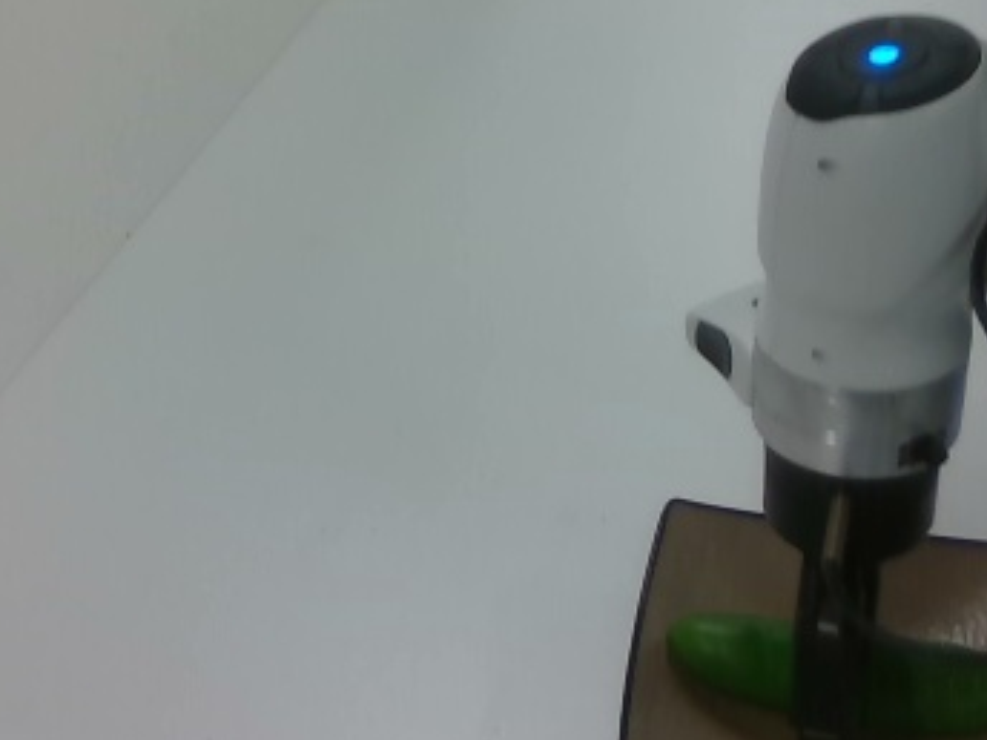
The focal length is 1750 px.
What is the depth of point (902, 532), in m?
0.76
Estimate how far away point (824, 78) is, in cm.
66.1
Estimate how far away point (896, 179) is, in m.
0.65
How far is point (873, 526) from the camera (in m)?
0.75
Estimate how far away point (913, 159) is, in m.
0.64
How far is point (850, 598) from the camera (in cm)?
77.0
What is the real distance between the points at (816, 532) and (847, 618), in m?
0.05
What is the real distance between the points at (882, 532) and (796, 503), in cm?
3.8
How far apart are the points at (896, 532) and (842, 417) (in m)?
0.08
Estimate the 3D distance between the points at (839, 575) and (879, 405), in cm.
10.1
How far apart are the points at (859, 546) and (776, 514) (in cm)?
3.9
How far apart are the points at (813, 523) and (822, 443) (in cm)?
5.1
